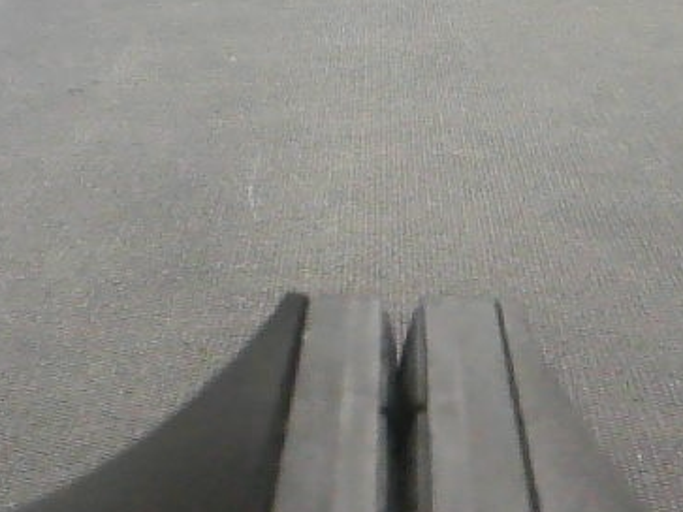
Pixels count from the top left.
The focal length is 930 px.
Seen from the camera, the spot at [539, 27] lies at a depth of 58cm.
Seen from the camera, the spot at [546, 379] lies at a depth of 10cm.
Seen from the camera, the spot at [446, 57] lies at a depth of 55cm.
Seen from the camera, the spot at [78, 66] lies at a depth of 56cm.
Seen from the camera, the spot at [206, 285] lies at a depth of 36cm.
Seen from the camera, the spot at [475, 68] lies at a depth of 53cm.
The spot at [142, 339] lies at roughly 33cm from the camera.
